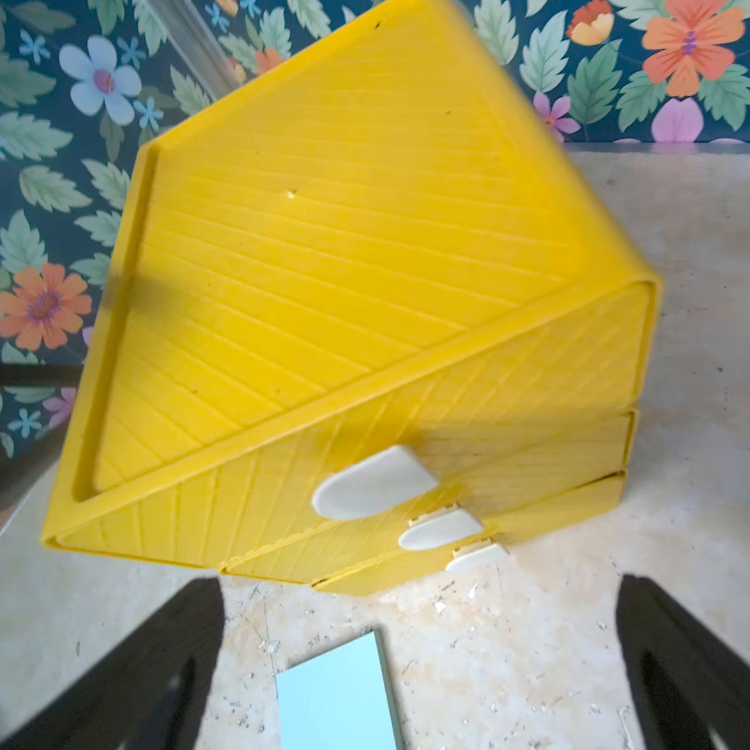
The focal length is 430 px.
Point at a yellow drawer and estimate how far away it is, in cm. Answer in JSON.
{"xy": [594, 498], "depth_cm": 23.8}
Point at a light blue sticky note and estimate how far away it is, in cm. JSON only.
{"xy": [334, 692], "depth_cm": 27.6}
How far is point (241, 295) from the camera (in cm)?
14.9
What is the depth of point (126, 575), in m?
0.393
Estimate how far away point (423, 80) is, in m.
0.170
